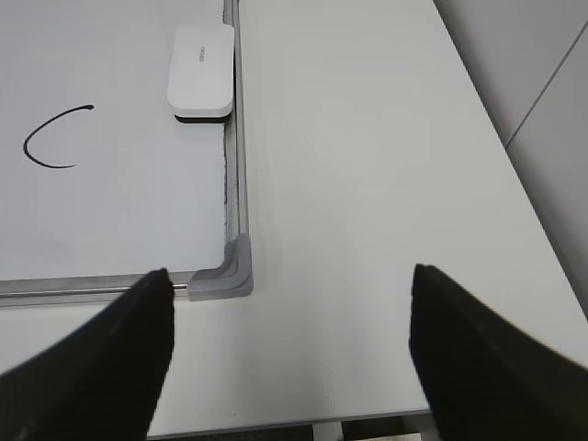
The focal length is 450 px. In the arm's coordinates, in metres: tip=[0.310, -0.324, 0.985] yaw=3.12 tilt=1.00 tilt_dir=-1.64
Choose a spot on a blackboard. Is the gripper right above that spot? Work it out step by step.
Blackboard: at (234, 184)
Spot straight below the gripper: (260, 417)
Offset right in the picture ~ -0.028 m
Offset up in the picture ~ 0.189 m
Picture right, in the arm's axes = (cos(yaw), sin(yaw)) = (cos(3.12), sin(3.12)) = (-1.000, 0.022)
Picture up, in the arm's axes = (-sin(yaw), cos(yaw)) = (-0.022, -1.000)
Move = offset right * picture right + offset up * picture up = -0.028 * (-1.000, 0.022) + 0.189 * (-0.022, -1.000) = (0.024, -0.190) m
Target = tip + move = (0.310, -0.324) + (0.024, -0.190) = (0.334, -0.514) m
Length of the move = sqrt(0.024**2 + (-0.190)**2) = 0.192 m
Lined up (within 0.02 m)? 0.192 >= 0.02, so no
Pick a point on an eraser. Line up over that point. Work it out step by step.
Eraser: at (201, 70)
Spot straight below the gripper: (260, 417)
Offset right in the picture ~ -0.067 m
Offset up in the picture ~ 0.314 m
Picture right, in the arm's axes = (cos(yaw), sin(yaw)) = (cos(3.12), sin(3.12)) = (-1.000, 0.022)
Picture up, in the arm's axes = (-sin(yaw), cos(yaw)) = (-0.022, -1.000)
Move = offset right * picture right + offset up * picture up = -0.067 * (-1.000, 0.022) + 0.314 * (-0.022, -1.000) = (0.060, -0.315) m
Target = tip + move = (0.310, -0.324) + (0.060, -0.315) = (0.370, -0.639) m
Length of the move = sqrt(0.060**2 + (-0.315)**2) = 0.321 m
Lined up before the move (within 0.02 m)? 0.321 >= 0.02, so no
